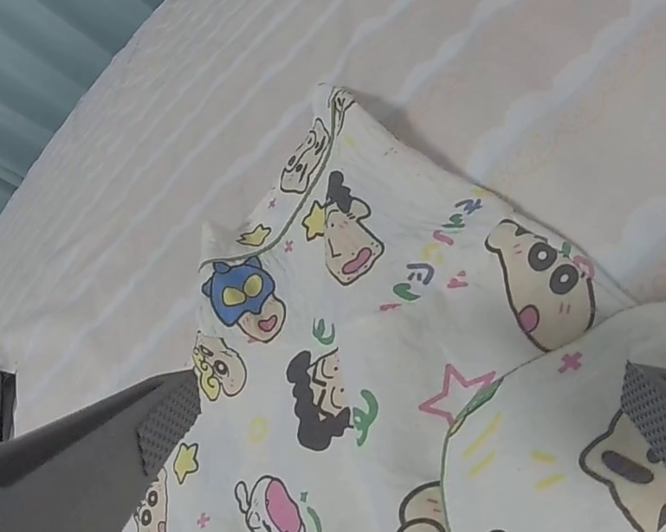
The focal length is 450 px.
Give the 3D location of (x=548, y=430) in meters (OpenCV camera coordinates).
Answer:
(0.060, 0.050, 0.121)

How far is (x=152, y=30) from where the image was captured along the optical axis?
82.9cm

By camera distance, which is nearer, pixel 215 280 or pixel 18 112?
pixel 215 280

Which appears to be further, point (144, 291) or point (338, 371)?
point (144, 291)

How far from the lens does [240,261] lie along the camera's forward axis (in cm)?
26.4

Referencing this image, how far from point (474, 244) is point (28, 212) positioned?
3.453 feet

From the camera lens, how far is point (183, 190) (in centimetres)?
38.9

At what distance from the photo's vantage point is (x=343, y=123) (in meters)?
0.218

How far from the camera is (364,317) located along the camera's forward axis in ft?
0.562

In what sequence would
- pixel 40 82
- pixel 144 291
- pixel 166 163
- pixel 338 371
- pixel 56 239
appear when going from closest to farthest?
pixel 338 371 → pixel 144 291 → pixel 166 163 → pixel 56 239 → pixel 40 82

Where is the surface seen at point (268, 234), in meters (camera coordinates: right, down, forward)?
(-0.040, -0.018, 0.276)

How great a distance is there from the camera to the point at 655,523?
0.096 meters

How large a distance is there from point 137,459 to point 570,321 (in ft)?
0.416

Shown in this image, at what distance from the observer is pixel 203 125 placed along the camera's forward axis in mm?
417

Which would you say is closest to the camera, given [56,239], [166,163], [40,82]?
[166,163]

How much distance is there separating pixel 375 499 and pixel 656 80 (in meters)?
0.199

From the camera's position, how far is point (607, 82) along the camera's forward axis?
0.162 metres

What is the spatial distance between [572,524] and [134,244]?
1.340 feet

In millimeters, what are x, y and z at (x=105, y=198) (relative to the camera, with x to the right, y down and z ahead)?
(-290, -74, 542)

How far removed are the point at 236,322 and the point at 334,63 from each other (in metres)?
0.192

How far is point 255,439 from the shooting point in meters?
0.227

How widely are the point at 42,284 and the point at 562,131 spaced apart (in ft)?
2.214

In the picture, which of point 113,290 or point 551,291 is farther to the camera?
point 113,290
